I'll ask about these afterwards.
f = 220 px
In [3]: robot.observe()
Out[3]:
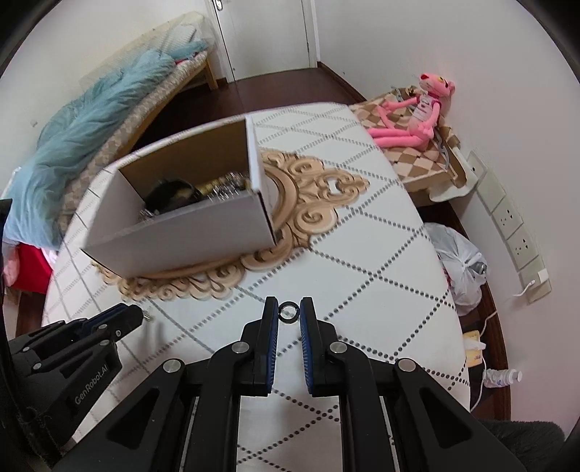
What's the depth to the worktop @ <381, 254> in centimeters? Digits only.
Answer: 18.1
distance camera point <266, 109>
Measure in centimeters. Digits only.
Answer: 127.7
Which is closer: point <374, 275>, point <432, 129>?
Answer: point <374, 275>
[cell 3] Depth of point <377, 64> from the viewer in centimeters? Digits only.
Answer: 76.7
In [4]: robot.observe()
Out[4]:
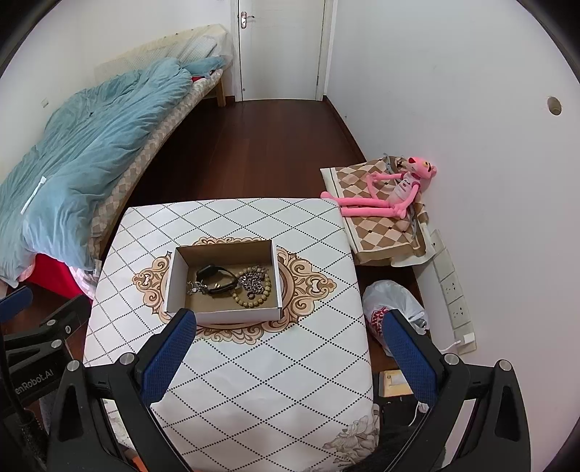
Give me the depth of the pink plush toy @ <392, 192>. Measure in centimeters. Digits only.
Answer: 78.9
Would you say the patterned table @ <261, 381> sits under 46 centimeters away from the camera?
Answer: yes
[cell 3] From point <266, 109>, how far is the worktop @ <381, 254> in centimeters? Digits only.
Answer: 144.8
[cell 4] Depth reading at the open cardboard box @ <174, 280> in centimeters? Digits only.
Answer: 34.0
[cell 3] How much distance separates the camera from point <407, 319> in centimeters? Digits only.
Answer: 15.0
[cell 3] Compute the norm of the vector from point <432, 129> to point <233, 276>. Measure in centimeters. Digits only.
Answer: 61.3
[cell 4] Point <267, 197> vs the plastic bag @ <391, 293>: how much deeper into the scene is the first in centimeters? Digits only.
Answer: 42.8
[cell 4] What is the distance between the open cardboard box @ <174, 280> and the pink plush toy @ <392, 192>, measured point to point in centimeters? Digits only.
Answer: 79.2
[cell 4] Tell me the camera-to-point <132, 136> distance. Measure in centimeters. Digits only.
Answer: 59.8
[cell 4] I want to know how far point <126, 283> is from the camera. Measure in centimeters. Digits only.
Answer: 38.4
